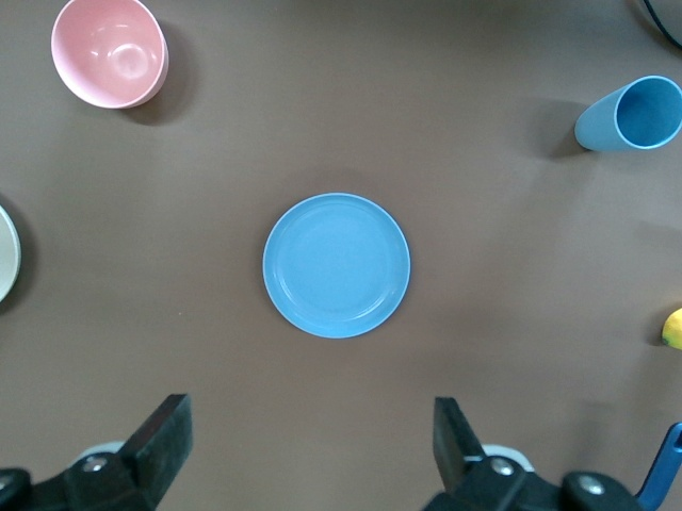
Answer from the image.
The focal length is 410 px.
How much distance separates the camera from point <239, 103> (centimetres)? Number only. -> 55.1
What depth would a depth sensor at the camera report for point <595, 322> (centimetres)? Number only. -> 58.9
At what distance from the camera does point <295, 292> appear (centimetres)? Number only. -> 58.0
